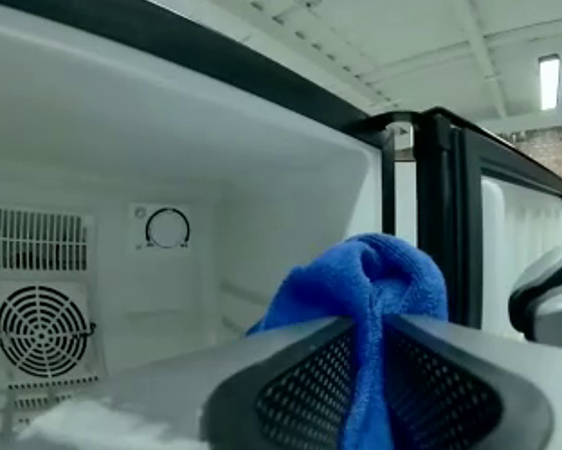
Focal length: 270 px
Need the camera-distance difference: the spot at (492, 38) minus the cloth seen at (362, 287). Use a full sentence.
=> The front-to-back separation from the cloth seen at (362, 287) back to the spot at (492, 38) is 154.2 cm.
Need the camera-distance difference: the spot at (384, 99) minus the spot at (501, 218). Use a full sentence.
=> The front-to-back separation from the spot at (501, 218) back to the spot at (384, 99) is 317.4 cm.
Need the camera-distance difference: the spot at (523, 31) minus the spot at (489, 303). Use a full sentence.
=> The front-to-back separation from the spot at (489, 303) back to the spot at (523, 31) is 126.5 cm.
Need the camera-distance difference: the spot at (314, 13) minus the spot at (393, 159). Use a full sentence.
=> The front-to-back separation from the spot at (393, 159) back to the spot at (314, 13) is 176.6 cm.
